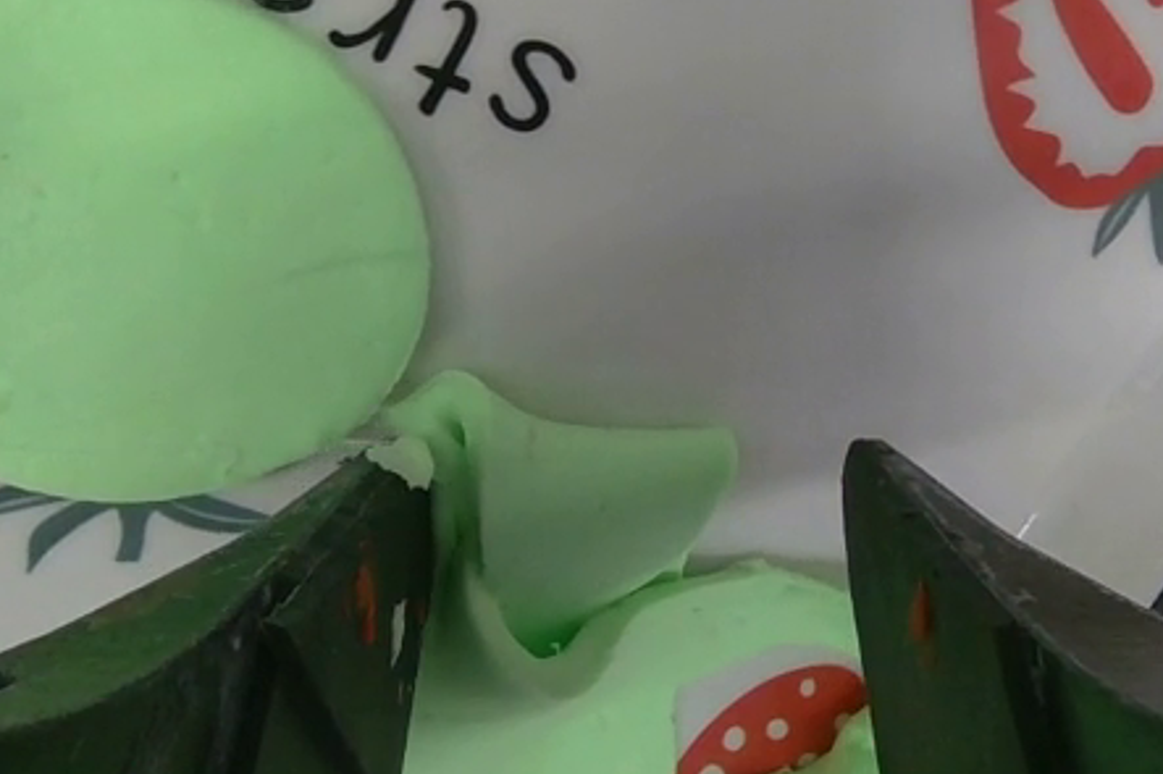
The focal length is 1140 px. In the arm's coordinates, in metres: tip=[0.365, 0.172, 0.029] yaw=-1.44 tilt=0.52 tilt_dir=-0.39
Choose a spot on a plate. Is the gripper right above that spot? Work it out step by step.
Plate: pixel (967, 30)
Spot straight below the gripper: (621, 441)
Gap right in the picture ≈ 0.046 m
Gap up in the picture ≈ 0.053 m
Picture right, in the arm's axes = (cos(yaw), sin(yaw)) = (cos(-1.44), sin(-1.44)) = (0.130, -0.991)
Picture up, in the arm's axes = (-sin(yaw), cos(yaw)) = (0.991, 0.130)
Move = gap right * picture right + gap up * picture up = 0.046 * (0.130, -0.991) + 0.053 * (0.991, 0.130) = (0.059, -0.039) m
New position = tip + move = (0.365, 0.172) + (0.059, -0.039) = (0.424, 0.133) m
Distance to move = sqrt(0.059^2 + (-0.039)^2) = 0.071 m
Lined up (within 0.02 m)? 0.071 >= 0.02, so no
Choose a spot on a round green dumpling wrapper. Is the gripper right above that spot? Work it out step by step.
Round green dumpling wrapper: pixel (108, 234)
Spot straight below the gripper: (621, 441)
Gap right in the picture ≈ -0.058 m
Gap up in the picture ≈ 0.035 m
Picture right, in the arm's axes = (cos(yaw), sin(yaw)) = (cos(-1.44), sin(-1.44)) = (0.130, -0.991)
Picture up, in the arm's axes = (-sin(yaw), cos(yaw)) = (0.991, 0.130)
Move = gap right * picture right + gap up * picture up = -0.058 * (0.130, -0.991) + 0.035 * (0.991, 0.130) = (0.027, 0.062) m
New position = tip + move = (0.365, 0.172) + (0.027, 0.062) = (0.392, 0.234) m
Distance to move = sqrt(0.027^2 + 0.062^2) = 0.068 m
Lined up (within 0.02 m)? 0.068 >= 0.02, so no
